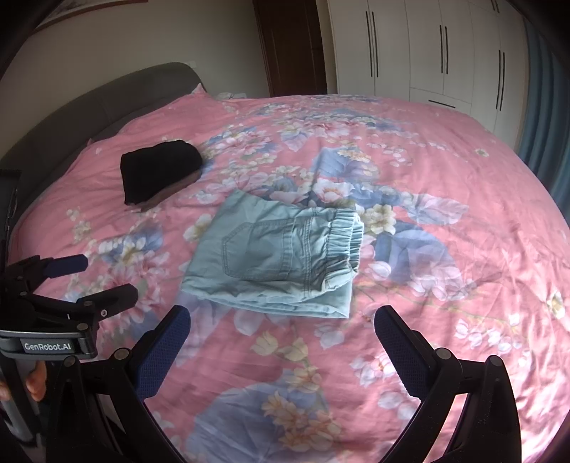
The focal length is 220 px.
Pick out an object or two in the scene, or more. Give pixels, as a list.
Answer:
- grey headboard [89,110]

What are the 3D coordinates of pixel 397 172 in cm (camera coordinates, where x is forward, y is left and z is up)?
(44.3, -26.2, 16.7)

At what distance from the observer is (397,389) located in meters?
0.181

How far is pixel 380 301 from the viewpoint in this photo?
263 mm

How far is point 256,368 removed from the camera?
0.228 m

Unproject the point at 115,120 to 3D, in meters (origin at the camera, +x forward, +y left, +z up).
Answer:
(0.796, 0.933, 0.684)

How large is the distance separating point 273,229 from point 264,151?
0.346 metres

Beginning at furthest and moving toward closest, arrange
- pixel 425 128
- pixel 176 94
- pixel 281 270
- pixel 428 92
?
pixel 428 92 → pixel 176 94 → pixel 425 128 → pixel 281 270

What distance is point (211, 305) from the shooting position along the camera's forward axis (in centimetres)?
29.5

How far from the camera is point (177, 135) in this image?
839 millimetres

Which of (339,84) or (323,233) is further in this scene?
(339,84)

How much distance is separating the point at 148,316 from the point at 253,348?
188mm

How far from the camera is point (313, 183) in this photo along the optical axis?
45.5cm

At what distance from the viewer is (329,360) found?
22.2 cm

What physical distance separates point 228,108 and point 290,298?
4.323 ft

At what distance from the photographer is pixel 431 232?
1.055ft

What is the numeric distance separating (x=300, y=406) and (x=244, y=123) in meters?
0.967

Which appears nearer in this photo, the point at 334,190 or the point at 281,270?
the point at 281,270
